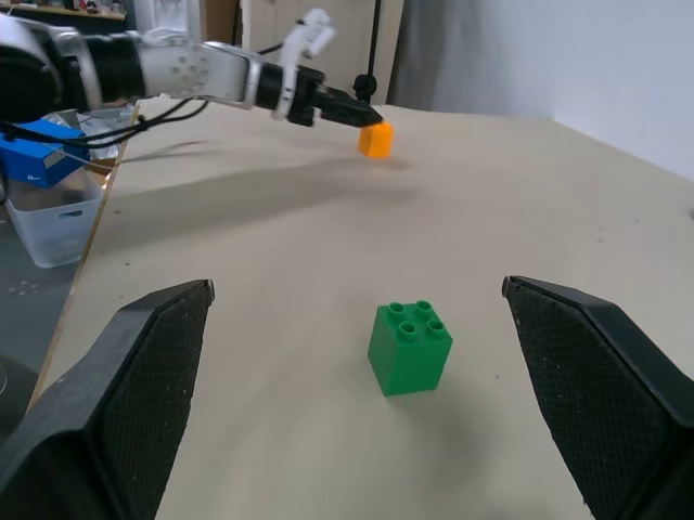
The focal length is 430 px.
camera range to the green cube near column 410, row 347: 21 cm
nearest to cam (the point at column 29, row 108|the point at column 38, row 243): the point at column 29, row 108
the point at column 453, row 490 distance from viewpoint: 19 cm
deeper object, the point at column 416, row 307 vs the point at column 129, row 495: the point at column 416, row 307
